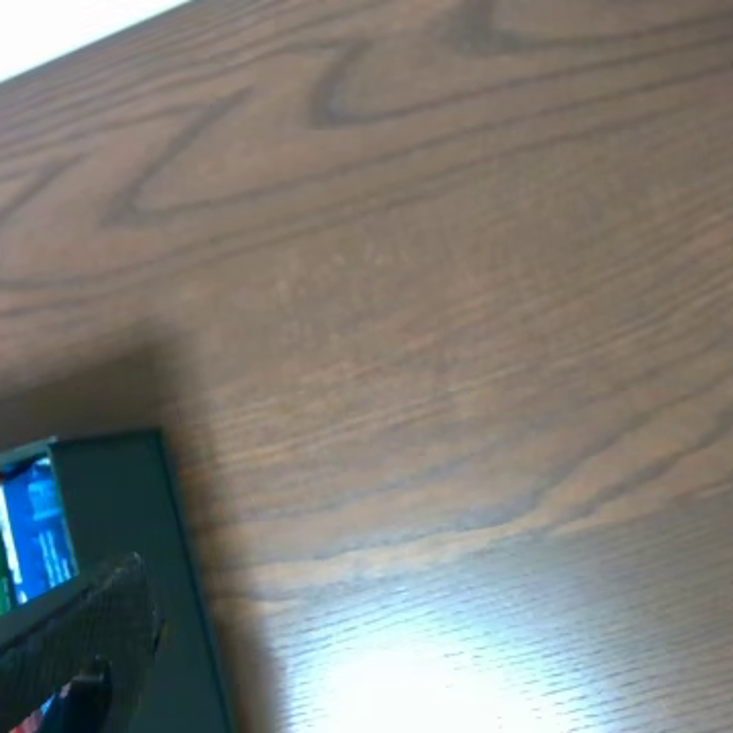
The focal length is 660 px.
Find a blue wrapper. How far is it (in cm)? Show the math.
Position in the image: (29, 505)
Edge pixels: (3, 538), (64, 522)
Apparent size = sqrt((64 - 3)**2 + (538 - 522)**2) = 63 px
True size ~ 3.0 cm
Distance from the camera = focal length * true size / apparent size = 660 * 3.0 / 63 = 31.4 cm
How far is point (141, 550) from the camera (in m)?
0.340
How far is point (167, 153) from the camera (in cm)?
38.1
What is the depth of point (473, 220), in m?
0.349
